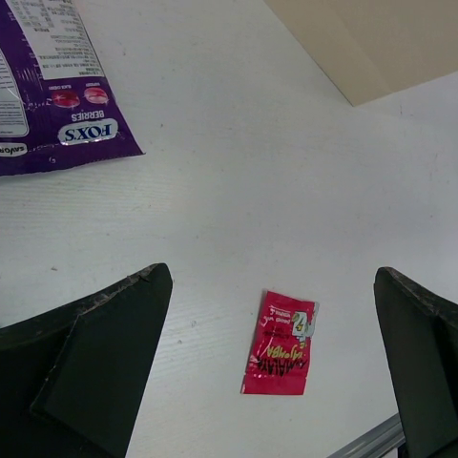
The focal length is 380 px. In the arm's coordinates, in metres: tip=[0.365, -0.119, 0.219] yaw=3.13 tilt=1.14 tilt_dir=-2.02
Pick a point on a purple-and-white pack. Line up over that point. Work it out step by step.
Purple-and-white pack: pixel (54, 118)
Where the gripper would land: (107, 269)
Error right in the image ≈ -0.049 m
Error up in the image ≈ 0.101 m
Image right, in the arm's axes = (cos(yaw), sin(yaw)) = (cos(3.13), sin(3.13)) = (-1.000, 0.012)
Image up, in the arm's axes = (-sin(yaw), cos(yaw)) = (-0.012, -1.000)
Move = error right × image right + error up × image up = -0.049 × (-1.000, 0.012) + 0.101 × (-0.012, -1.000) = (0.048, -0.102) m
Goal = tip + move = (0.365, -0.119) + (0.048, -0.102) = (0.413, -0.221) m
Distance to move = √(0.048² + (-0.102)²) = 0.113 m
Already lined up (within 0.02 m)? 0.113 ≥ 0.02, so no
